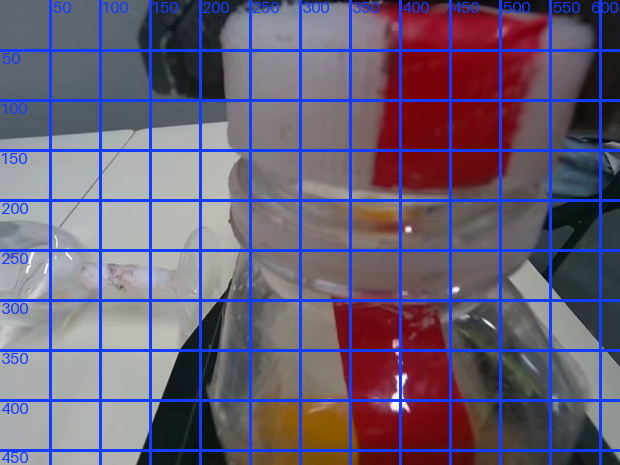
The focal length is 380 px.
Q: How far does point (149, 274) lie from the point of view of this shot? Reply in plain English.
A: Roughly 23.0 cm from the viewpoint.
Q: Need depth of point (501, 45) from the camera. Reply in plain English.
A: 9.9 cm or so.
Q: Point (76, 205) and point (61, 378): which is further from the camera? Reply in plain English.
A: Looks like point (76, 205).
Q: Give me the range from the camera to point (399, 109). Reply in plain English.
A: Estimated at 11.9 cm.
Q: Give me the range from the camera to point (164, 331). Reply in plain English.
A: About 24.8 cm from the camera.
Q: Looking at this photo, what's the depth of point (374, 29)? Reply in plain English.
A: Point (374, 29) sits about 10.1 cm away.
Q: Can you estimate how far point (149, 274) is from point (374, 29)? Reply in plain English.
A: It's about 18.9 cm.
